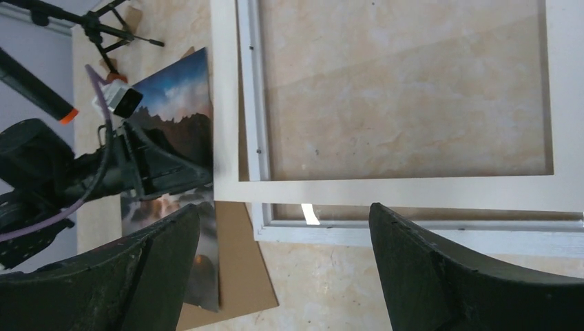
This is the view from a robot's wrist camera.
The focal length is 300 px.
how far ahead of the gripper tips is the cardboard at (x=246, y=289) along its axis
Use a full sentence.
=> For the fingertips to be even with the cardboard at (x=246, y=289), the arm must advance 5.2 cm.
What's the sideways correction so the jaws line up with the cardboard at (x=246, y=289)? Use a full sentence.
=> Taken left-right from the claw, the cardboard at (x=246, y=289) is located 5.8 cm left.
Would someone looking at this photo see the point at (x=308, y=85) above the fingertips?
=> Yes.
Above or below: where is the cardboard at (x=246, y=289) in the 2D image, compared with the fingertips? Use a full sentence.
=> The cardboard at (x=246, y=289) appears below the fingertips in the 2D image.
